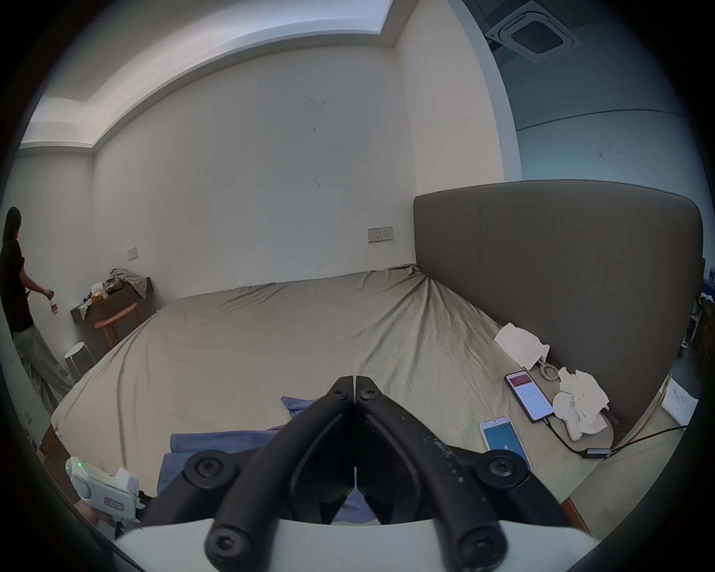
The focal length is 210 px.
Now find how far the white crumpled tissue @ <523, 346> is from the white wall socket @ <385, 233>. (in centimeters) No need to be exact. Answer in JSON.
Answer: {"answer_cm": 113}
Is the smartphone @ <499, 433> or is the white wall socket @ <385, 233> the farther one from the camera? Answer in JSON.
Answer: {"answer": "white wall socket"}
